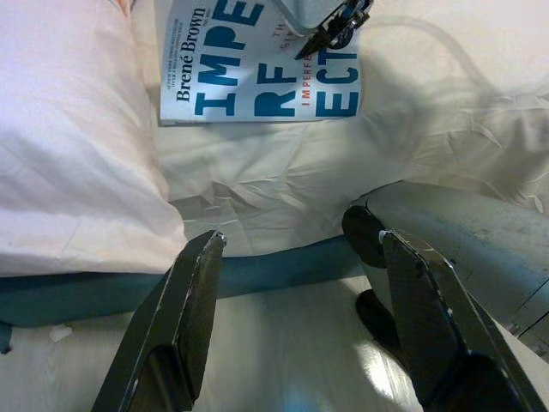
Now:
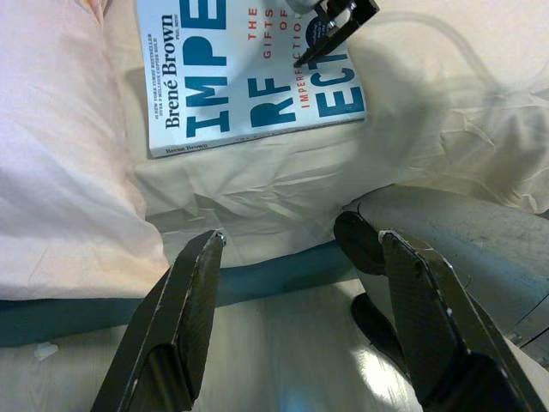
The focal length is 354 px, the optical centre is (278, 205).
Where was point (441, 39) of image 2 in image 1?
[451, 43]
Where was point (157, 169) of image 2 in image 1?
[179, 157]
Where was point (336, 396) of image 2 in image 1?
[339, 389]
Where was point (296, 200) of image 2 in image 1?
[307, 192]
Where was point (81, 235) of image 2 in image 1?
[109, 214]
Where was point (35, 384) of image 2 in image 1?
[50, 365]
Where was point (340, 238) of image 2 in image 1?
[348, 232]
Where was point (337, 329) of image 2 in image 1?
[342, 324]
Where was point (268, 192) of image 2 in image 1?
[281, 183]
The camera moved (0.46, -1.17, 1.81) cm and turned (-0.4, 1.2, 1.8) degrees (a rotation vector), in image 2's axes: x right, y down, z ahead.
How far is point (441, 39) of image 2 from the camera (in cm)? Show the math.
Same point in image 1: (451, 43)
Lens distortion: small
Corrected for the turn = (451, 43) rotated by (0.4, -1.2, -1.8) degrees = (437, 36)
Parallax in x = 437 - 441 = -4 px, too small to triangulate
Depth by eye ≈ 35.8 cm
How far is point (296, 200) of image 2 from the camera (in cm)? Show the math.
Same point in image 1: (307, 192)
Lens distortion: small
Corrected for the turn = (307, 192) rotated by (0.4, -1.2, -1.8) degrees = (299, 189)
Parallax in y = 189 - 200 = -11 px
Pixels from centre = 189 - 205 = -16 px
Depth = (focal length × move down - pixels from centre × move ahead) / parallax = (354 × (-1.17) - (-16) × 1.81) / (-11) = (-414.18 - (-28.96)) / (-11) = -385.22 / (-11) = 35.0 cm
